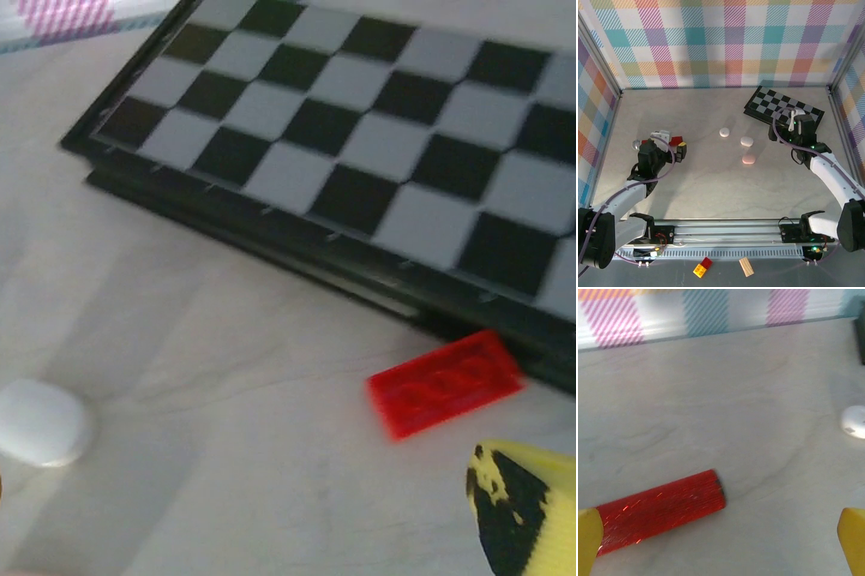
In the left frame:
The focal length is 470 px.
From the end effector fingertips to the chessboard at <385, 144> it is 229 mm.
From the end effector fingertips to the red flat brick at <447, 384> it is 168 mm.
